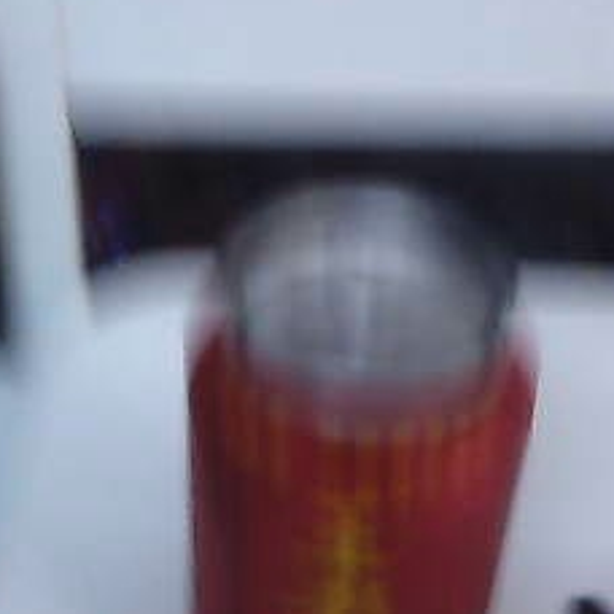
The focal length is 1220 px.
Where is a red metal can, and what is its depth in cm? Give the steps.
Position in the image: (359, 378)
Opposite edges: (192, 465), (518, 465)
Apparent size = 518 - 192 = 326 px
Actual size ~ 5.9 cm
Distance from the camera = focal length * actual size / apparent size = 1220 * 5.9 / 326 = 22.1 cm
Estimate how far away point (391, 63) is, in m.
0.390
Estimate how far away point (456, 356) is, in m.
0.210
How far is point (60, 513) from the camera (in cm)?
31.3
